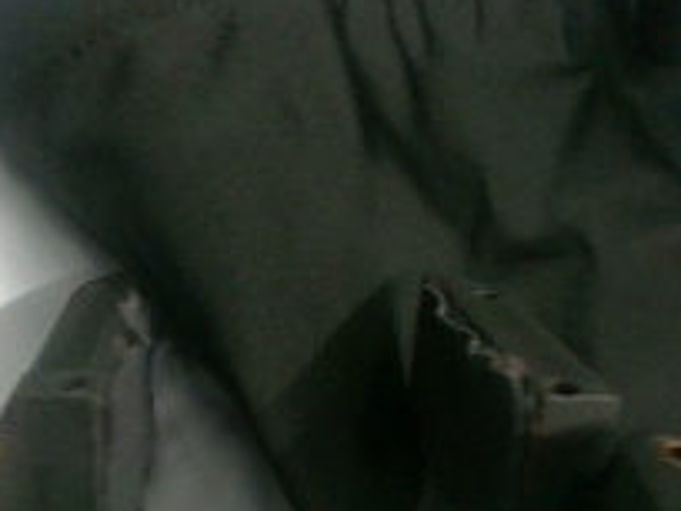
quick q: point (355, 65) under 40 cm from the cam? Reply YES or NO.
YES
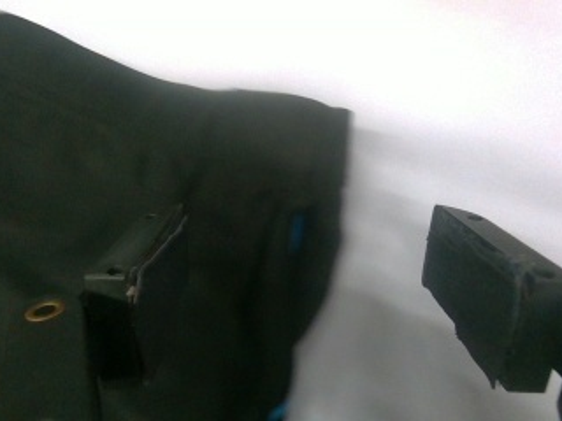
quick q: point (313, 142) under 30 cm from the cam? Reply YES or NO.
YES
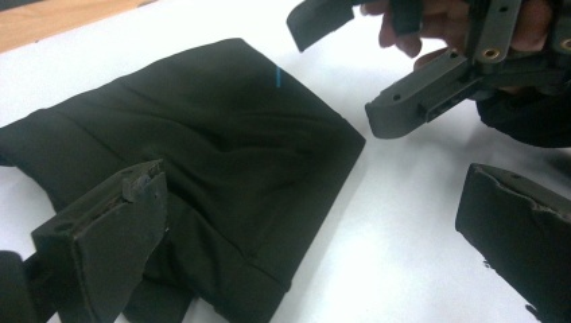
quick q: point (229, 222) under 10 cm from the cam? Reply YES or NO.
NO
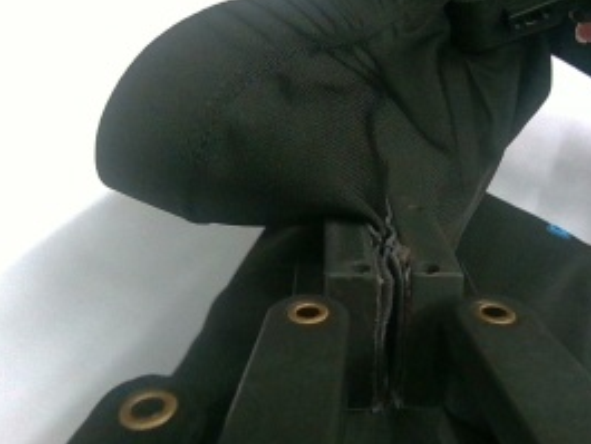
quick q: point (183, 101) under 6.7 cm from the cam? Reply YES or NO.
NO
